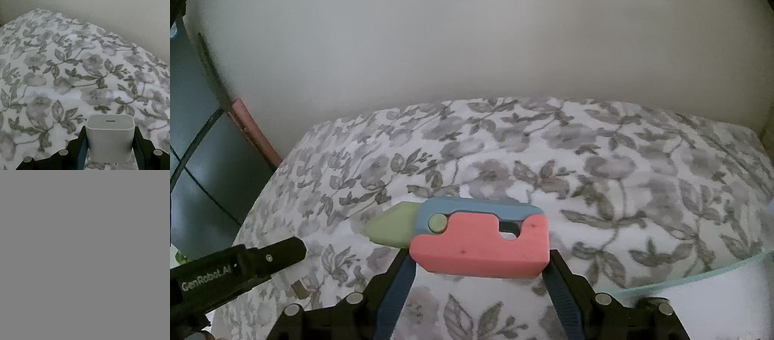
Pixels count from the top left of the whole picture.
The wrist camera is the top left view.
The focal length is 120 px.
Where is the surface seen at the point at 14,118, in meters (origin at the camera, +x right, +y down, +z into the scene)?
(-0.160, 0.067, 0.231)

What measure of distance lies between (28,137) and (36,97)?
9.1 cm

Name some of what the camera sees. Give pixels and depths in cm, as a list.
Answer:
- white charger (110, 137): 9.1 cm

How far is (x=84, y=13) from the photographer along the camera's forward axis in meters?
0.483

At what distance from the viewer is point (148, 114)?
252mm

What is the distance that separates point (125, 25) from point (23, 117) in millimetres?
456

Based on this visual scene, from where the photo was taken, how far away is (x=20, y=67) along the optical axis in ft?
1.029

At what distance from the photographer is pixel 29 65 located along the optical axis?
319 millimetres

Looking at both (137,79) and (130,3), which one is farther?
(130,3)

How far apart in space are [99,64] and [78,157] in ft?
0.956

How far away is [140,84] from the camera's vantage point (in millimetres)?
309

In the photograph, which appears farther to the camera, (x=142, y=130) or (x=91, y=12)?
(x=91, y=12)

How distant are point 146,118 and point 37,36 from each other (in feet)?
1.417

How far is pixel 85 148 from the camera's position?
9.2 cm

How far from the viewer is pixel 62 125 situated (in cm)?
23.5

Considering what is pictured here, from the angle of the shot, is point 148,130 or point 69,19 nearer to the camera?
point 148,130

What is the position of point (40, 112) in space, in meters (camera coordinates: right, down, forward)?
(-0.098, 0.055, 0.246)

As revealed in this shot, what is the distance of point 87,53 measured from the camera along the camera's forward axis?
361 millimetres
